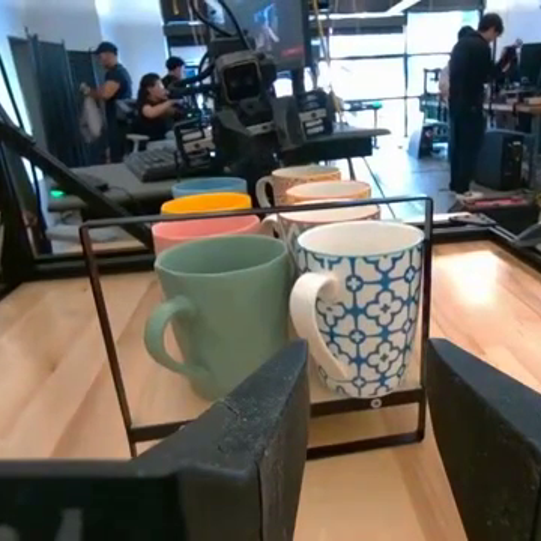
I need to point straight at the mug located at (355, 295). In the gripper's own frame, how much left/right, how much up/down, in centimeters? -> right: 0.8 centimeters, then down: 6.2 centimeters
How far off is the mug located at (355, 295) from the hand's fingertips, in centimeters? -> 19.1 centimeters
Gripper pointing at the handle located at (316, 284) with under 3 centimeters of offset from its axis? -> no
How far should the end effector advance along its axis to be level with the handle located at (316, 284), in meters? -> 0.166 meters
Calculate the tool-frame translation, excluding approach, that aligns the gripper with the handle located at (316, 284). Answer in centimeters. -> left: 1.6 centimeters, then down: 5.0 centimeters
